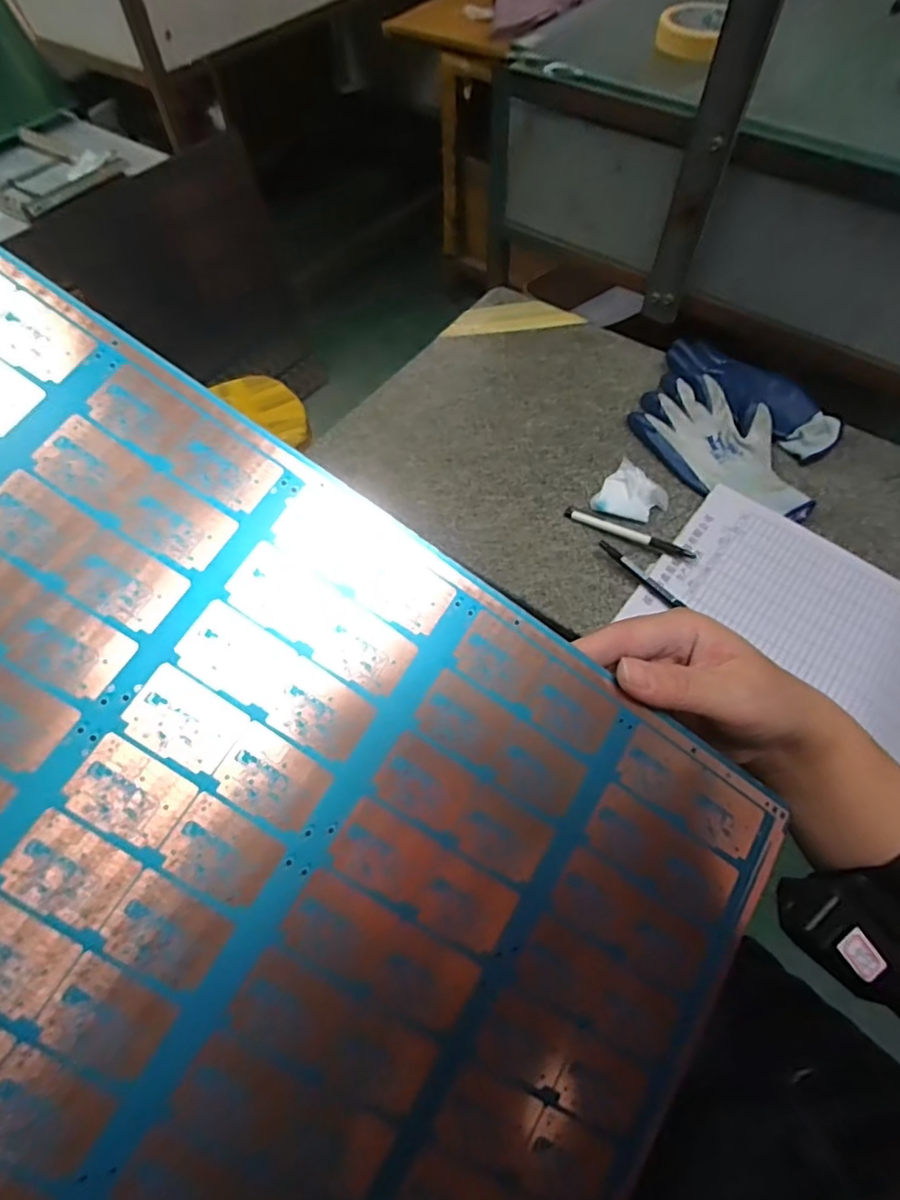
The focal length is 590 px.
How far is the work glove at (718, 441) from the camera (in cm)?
64.2
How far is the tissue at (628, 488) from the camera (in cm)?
61.0
